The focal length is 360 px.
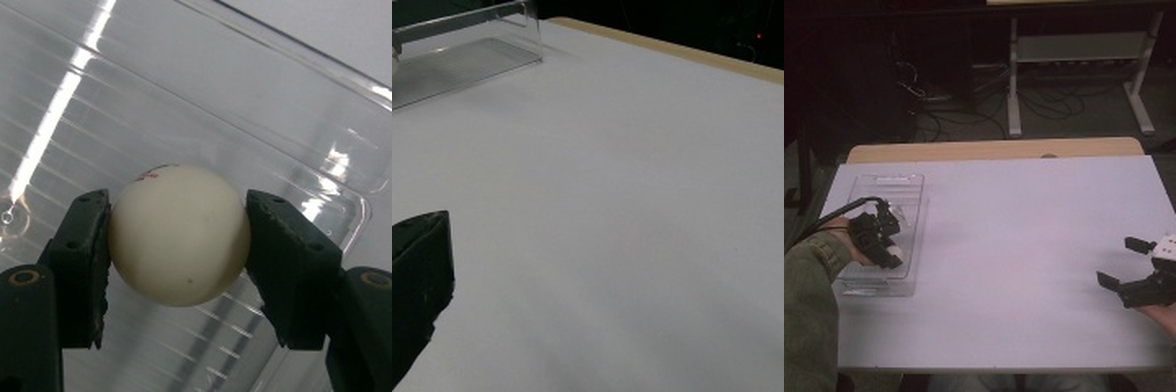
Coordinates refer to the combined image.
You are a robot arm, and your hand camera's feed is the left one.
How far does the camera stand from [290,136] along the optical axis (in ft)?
0.499

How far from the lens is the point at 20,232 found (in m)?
0.147

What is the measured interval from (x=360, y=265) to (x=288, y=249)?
0.313ft

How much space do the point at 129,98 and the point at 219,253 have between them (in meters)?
0.089

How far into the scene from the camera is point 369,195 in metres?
0.156

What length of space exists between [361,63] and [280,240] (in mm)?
105

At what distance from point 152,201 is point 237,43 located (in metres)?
0.094

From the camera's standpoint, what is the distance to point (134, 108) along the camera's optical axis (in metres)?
0.146

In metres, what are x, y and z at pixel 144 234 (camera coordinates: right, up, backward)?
(-0.012, -0.009, -0.080)

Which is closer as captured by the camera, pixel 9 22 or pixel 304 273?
pixel 304 273

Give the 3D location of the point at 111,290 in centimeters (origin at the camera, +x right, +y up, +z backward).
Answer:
(-3.7, -4.1, -15.1)

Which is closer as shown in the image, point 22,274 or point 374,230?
point 22,274

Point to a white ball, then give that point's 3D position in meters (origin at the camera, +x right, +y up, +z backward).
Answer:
(178, 236), at (-0.004, -0.009, -0.080)

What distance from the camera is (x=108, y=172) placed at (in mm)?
147

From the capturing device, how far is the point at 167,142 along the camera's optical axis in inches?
5.81

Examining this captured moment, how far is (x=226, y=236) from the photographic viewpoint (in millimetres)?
85

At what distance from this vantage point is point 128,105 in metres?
0.145
